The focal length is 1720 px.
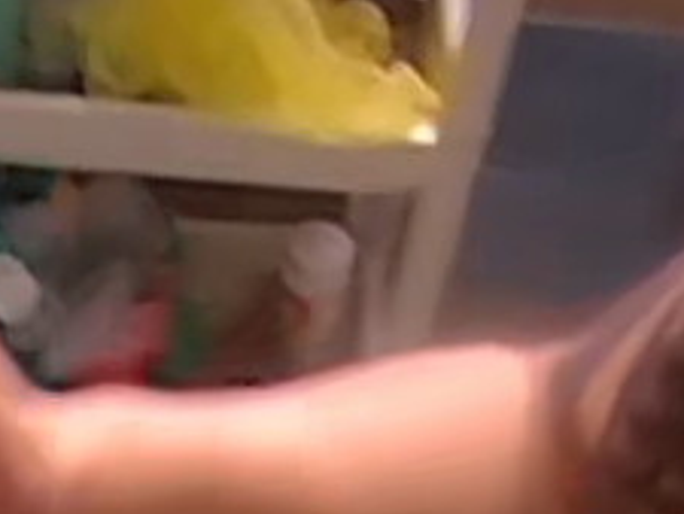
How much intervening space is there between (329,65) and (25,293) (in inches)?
8.16

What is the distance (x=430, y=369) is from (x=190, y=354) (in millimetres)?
685

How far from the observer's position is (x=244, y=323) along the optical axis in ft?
3.669

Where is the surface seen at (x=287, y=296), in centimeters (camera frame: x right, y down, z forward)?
(-3.6, 2.6, 112.7)

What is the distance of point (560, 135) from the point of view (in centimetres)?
110.5

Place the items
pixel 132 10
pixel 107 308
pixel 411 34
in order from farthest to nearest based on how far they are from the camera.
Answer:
pixel 107 308 > pixel 411 34 > pixel 132 10

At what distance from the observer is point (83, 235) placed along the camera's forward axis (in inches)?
41.94

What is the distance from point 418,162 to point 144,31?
15.8 cm

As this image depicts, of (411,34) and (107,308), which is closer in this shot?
(411,34)

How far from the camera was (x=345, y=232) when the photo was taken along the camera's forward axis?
3.775ft

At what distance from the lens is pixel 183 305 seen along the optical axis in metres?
1.105

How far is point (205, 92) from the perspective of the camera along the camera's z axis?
923mm

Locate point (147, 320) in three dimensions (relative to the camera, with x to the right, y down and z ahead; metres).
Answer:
(-0.124, 0.041, 1.097)

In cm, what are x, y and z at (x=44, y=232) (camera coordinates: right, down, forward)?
(-18.2, -1.5, 104.7)

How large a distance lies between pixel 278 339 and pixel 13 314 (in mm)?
243

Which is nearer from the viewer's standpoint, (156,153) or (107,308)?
(156,153)

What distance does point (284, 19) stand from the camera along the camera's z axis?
2.987 feet

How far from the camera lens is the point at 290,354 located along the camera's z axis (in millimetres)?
1148

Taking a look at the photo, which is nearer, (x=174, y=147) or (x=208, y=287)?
(x=174, y=147)

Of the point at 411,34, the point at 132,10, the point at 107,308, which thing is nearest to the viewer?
the point at 132,10

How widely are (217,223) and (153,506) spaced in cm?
79.8

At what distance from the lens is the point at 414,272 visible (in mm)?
978
